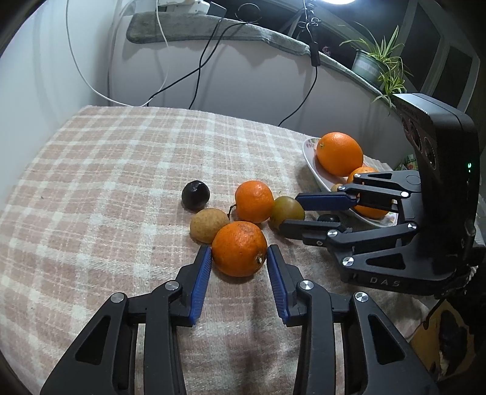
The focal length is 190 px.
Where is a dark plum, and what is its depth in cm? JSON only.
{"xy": [195, 195], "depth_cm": 15.1}
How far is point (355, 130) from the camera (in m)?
0.526
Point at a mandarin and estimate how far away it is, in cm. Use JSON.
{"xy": [254, 200], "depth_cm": 14.7}
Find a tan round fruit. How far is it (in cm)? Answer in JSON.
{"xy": [209, 225], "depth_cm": 13.1}
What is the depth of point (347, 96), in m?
0.429
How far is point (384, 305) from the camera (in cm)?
13.4
